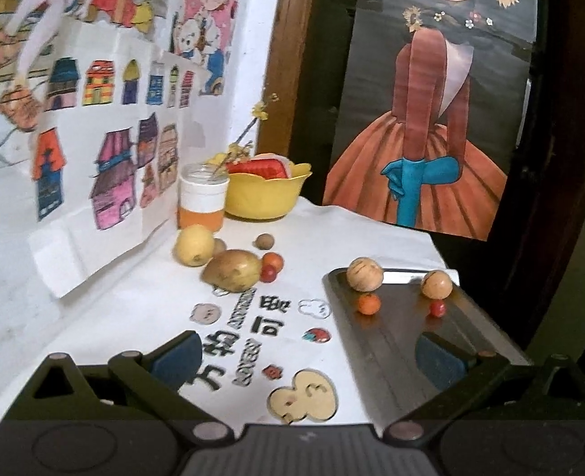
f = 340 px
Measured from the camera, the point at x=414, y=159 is 95.7 cm away.
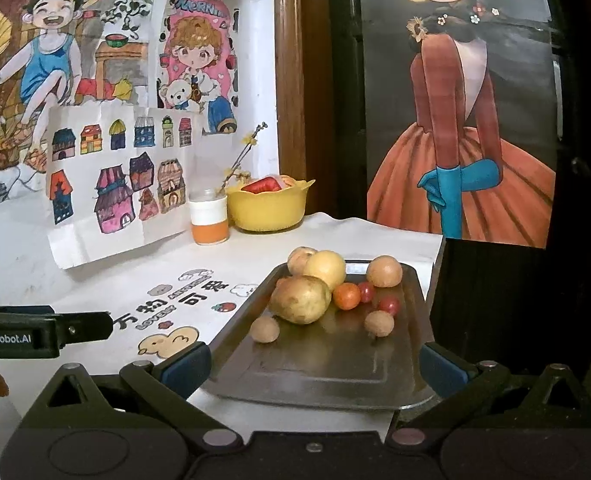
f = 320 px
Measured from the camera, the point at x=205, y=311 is 38.4 cm away.
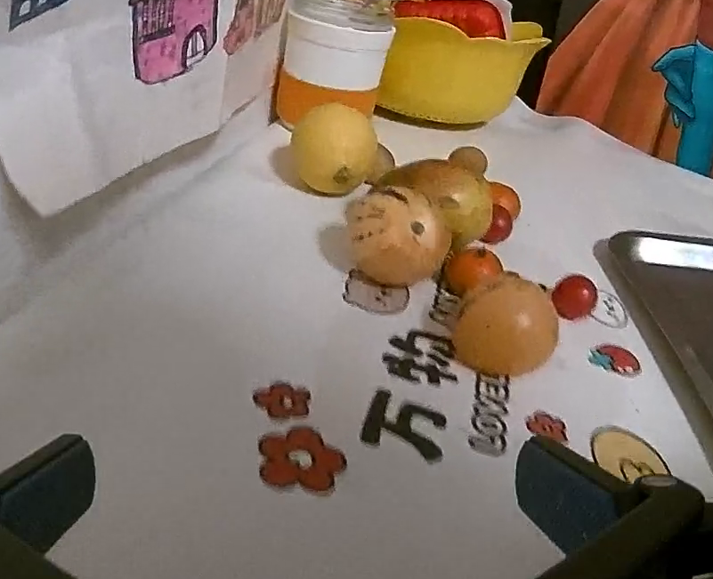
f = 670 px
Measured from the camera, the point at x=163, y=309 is 27.9 cm away.
